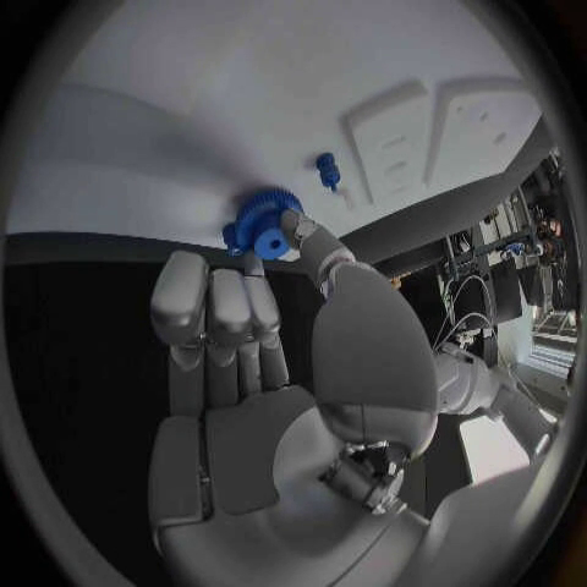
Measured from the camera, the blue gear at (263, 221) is 12.1cm away.
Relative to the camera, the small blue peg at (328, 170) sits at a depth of 9.6cm.
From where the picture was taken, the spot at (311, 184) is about 12.3cm away.
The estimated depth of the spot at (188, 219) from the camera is 12.0cm.
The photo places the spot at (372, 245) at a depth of 35.1cm.
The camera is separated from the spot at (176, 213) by 10.8cm.
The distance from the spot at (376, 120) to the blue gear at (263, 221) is 9.5cm.
